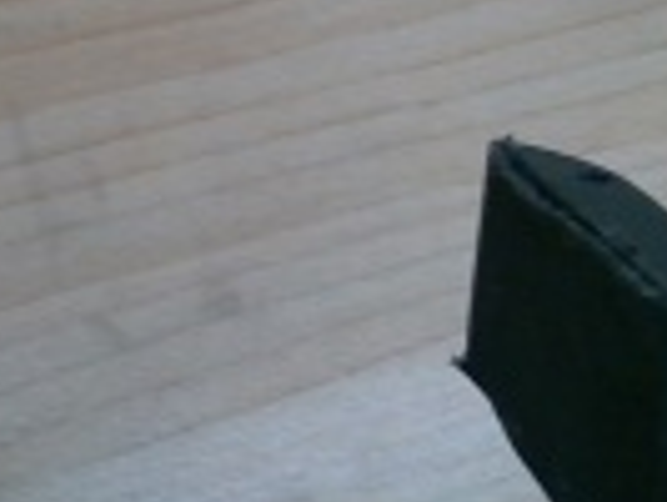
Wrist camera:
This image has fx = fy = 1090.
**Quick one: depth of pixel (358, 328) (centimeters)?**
About 15.5 cm.

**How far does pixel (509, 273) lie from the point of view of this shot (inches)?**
About 4.0 in.

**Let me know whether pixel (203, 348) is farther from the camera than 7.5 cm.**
Yes.

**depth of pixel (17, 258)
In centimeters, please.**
About 14.7 cm.

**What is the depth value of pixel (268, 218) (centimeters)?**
About 16.0 cm.

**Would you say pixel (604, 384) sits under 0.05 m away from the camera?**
No.

